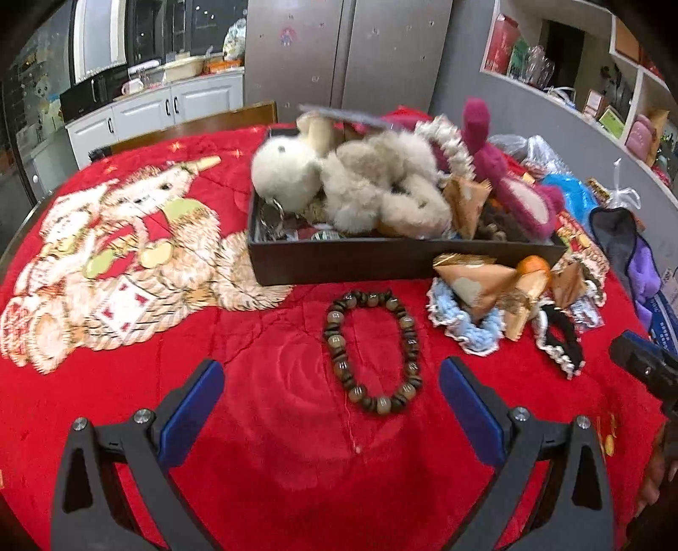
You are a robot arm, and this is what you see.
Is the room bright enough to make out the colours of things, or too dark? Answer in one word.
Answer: Bright
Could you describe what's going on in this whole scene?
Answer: A dark gripper with blue pads reaches over a red quilted cover decorated with teddy bears, where a beaded bracelet lies between its two fingers. Behind the bracelet is a dark box full of plush toys, with hair ties and other small items scattered beside it. White cabinets, large grey doors and cluttered wall shelves fill the background.
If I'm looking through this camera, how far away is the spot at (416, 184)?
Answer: 0.15 m
